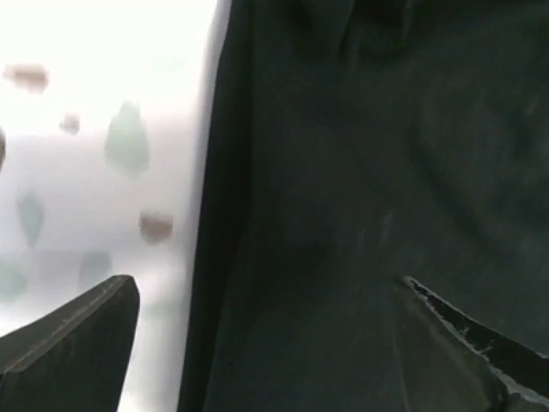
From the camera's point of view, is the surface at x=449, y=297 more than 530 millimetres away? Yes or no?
No
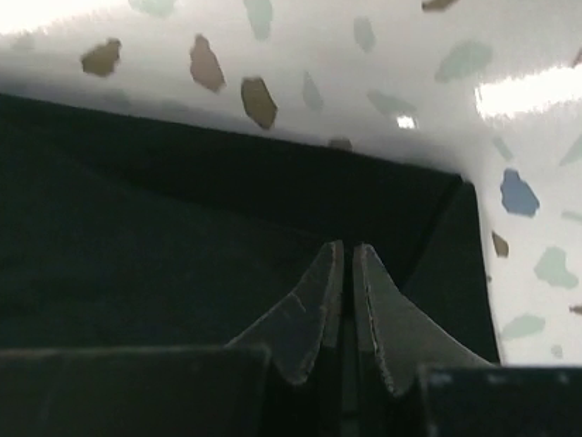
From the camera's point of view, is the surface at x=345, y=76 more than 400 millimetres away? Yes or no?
No
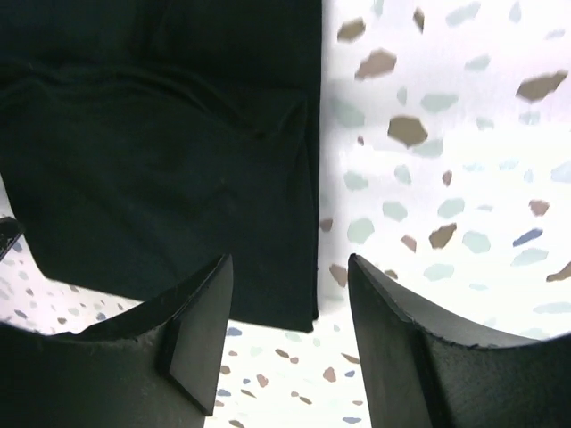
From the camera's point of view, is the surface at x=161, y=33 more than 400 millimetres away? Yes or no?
No
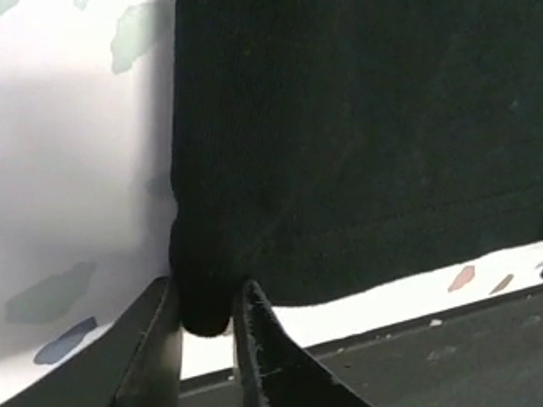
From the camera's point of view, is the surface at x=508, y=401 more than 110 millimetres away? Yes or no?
Yes
